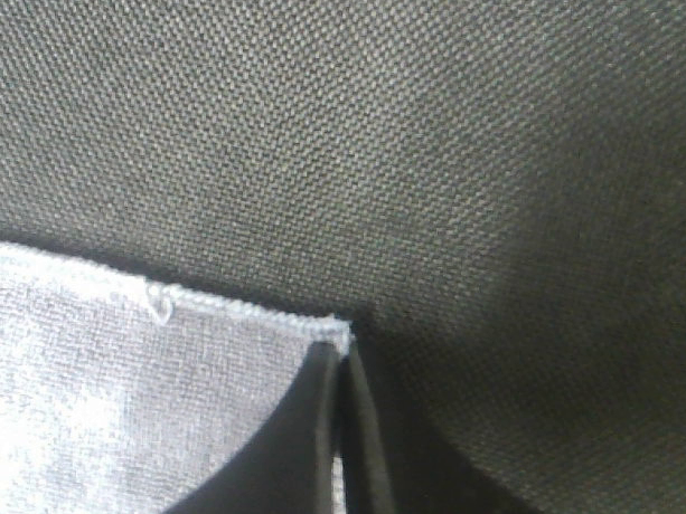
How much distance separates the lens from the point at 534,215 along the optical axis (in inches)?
4.44

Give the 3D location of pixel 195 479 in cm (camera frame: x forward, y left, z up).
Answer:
(12.7, 3.3, -4.9)

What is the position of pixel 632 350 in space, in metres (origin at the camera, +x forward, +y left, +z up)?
(0.113, -0.057, -0.018)

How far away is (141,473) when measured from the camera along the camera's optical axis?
12.8 cm

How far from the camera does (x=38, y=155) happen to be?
4.83 inches

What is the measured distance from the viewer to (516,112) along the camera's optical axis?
0.365ft

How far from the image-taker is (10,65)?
122 millimetres

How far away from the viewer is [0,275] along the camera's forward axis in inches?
4.96

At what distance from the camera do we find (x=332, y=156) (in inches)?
4.56

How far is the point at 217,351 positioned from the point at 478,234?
6.2 cm

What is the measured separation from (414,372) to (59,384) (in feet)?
0.260

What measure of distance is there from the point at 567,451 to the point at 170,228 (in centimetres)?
9.4

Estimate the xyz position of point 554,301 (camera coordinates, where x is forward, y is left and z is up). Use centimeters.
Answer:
(11.4, -4.2, -0.9)

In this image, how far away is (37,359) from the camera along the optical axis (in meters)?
0.128

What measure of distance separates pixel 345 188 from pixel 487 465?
0.064 metres

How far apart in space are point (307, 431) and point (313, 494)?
1.6 cm

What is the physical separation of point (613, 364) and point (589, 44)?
0.063 m

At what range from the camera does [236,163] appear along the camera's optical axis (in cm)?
11.8
